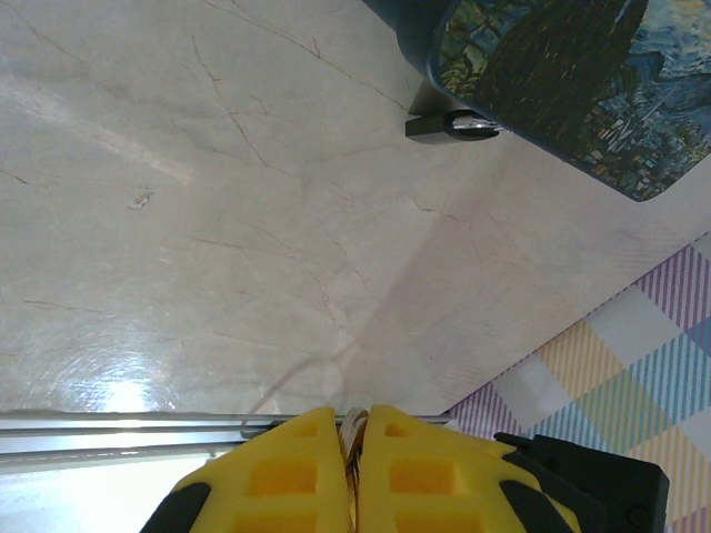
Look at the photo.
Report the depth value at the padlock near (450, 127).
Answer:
Roughly 0.181 metres.
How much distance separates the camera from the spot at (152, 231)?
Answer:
Roughly 0.192 metres.
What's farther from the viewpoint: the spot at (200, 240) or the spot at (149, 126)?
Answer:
The spot at (200, 240).
